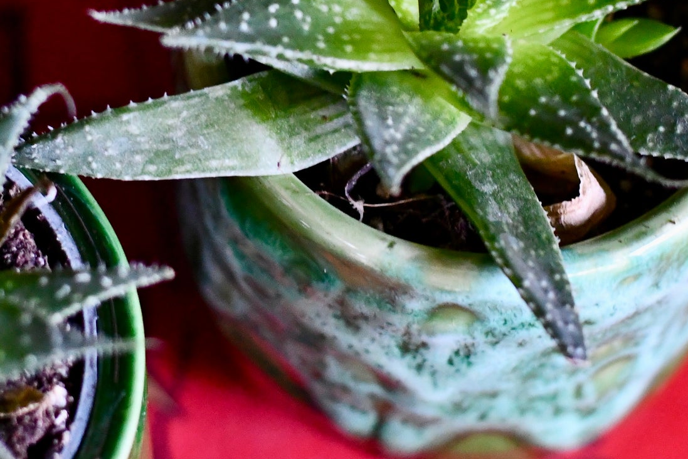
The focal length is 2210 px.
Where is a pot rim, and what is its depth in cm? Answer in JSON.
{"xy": [614, 241], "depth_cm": 31.7}
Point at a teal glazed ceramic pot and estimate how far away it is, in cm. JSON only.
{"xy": [458, 305], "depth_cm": 31.6}
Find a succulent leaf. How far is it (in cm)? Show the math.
Position in the image: (202, 133)
Endpoints: (17, 155), (349, 117)
Span in the image = sqrt((349 - 17)**2 + (155 - 117)**2) = 334 px
Real span ~ 4.8 cm
Depth = focal length * real span / span in the image = 2210 * 4.8 / 334 = 31.8 cm
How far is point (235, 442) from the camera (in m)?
0.387
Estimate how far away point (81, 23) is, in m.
0.420
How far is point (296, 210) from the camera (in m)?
0.318
